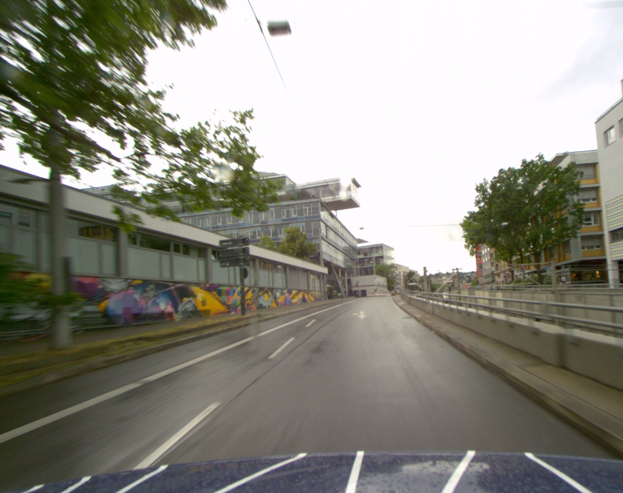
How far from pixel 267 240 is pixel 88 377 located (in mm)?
48485

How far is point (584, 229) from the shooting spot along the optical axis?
133ft

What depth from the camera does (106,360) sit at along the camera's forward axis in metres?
8.31

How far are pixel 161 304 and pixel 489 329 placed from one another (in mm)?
16542

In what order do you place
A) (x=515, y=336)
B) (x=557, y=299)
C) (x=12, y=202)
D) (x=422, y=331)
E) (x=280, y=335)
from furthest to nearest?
1. (x=557, y=299)
2. (x=12, y=202)
3. (x=280, y=335)
4. (x=422, y=331)
5. (x=515, y=336)

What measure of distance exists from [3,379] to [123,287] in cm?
1051

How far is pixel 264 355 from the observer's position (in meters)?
8.53

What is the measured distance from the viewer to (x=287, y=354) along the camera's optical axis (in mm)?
8483

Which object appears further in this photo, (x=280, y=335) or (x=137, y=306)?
(x=137, y=306)

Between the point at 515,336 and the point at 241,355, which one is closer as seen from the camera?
the point at 515,336

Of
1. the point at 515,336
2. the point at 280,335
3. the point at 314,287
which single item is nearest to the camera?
the point at 515,336

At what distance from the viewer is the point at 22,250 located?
44.3 ft

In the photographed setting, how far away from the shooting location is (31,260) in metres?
13.7

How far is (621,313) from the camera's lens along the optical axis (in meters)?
12.4

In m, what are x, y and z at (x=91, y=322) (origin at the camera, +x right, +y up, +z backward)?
(-8.96, -3.25, -14.89)

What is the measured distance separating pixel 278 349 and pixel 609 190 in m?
36.6

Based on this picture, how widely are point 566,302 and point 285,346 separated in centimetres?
1684

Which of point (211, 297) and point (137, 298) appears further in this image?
point (211, 297)

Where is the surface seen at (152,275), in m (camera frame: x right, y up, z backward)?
(-8.13, -1.65, -18.62)

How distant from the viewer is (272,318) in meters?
18.2

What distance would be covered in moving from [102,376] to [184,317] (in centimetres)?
1279

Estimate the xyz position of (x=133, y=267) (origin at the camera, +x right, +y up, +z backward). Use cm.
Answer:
(-853, -114, -1763)

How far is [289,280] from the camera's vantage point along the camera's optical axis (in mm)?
34697
